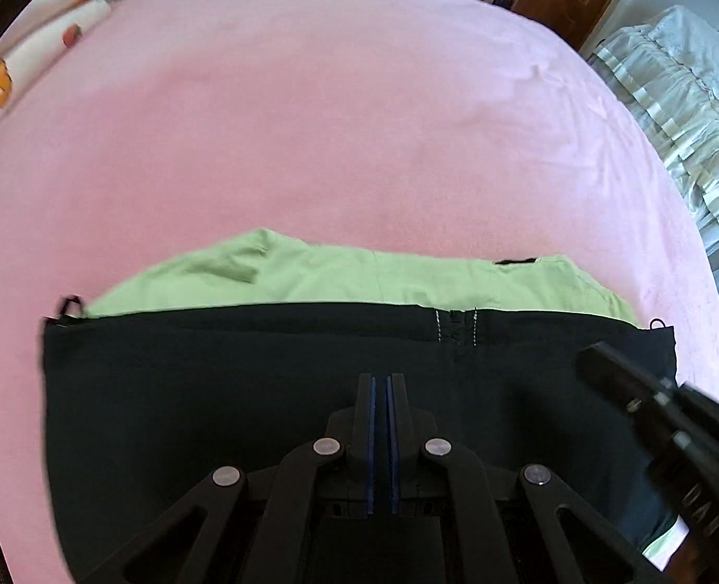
(1) Which has the lower depth value, the spot at pixel x=128, y=138 or the spot at pixel x=571, y=77? Answer in a sentence.
Solution: Looking at the spot at pixel x=128, y=138 and the spot at pixel x=571, y=77, the camera sits closer to the spot at pixel x=128, y=138.
(2) What's the camera depth reading for the spot at pixel x=265, y=473, in inches? Answer in a sentence.
Solution: From the look of it, the spot at pixel x=265, y=473 is 2.8 inches from the camera.
(3) So how far away from us is the spot at pixel x=150, y=404 in this picture, in inches? Answer in a sentence.
Solution: The spot at pixel x=150, y=404 appears at a camera distance of 5.3 inches.
(4) For this image, determine the depth of the spot at pixel x=255, y=226. In inches, please. Answer in a sentence.
Solution: In camera coordinates, the spot at pixel x=255, y=226 has a depth of 8.5 inches.
(5) Which is nearer in depth, the spot at pixel x=104, y=236 or the spot at pixel x=345, y=379? Answer in a sentence.
Solution: Comparing the spot at pixel x=104, y=236 with the spot at pixel x=345, y=379, the nearer to the camera is the spot at pixel x=345, y=379.
